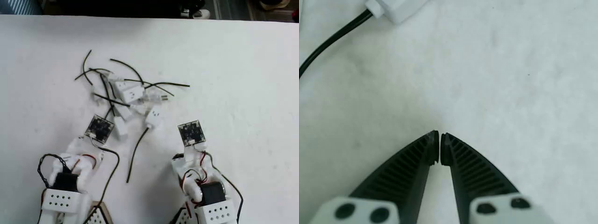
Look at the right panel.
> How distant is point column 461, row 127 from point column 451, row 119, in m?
0.009 m
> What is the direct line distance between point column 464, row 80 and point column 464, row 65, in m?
0.011 m
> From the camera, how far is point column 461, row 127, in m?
0.141 m
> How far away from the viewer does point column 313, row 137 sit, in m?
0.142 m
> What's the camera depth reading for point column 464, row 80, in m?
0.145 m
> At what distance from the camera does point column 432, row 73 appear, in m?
0.147 m
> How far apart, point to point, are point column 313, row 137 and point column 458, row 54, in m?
0.112 m
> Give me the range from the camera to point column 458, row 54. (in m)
0.148 m
